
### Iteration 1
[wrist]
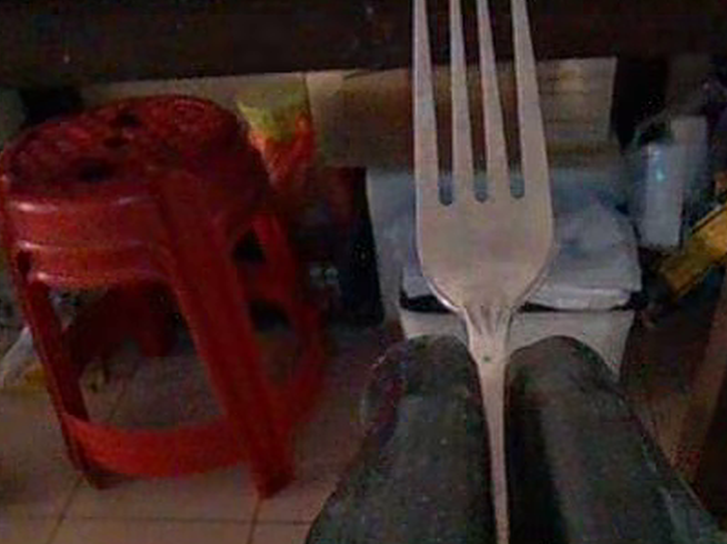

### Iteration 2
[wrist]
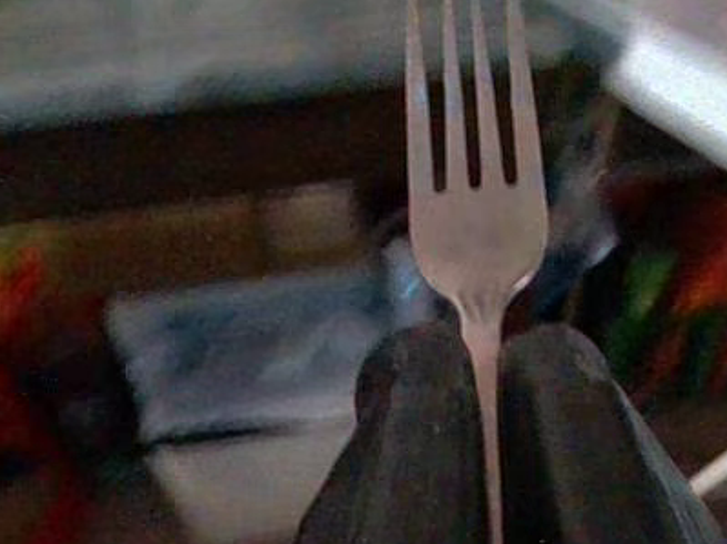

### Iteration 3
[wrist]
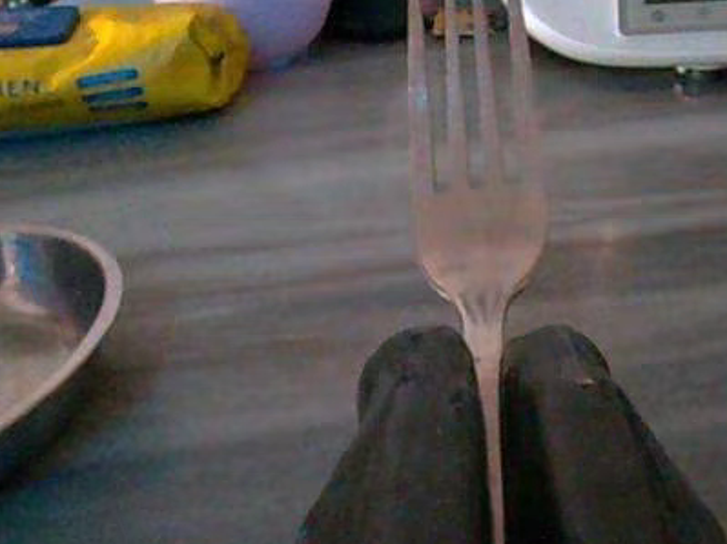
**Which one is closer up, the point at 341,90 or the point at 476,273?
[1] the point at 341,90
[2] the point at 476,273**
2

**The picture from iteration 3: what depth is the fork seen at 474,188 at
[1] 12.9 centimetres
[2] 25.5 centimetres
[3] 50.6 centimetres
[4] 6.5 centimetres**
1

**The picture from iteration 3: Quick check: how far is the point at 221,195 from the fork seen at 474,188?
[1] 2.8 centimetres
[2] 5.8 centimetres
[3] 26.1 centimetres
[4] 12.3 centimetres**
3

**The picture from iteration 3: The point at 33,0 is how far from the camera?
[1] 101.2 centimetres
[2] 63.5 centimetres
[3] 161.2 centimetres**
2

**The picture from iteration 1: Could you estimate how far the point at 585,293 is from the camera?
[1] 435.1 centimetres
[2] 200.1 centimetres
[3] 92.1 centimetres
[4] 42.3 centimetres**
3

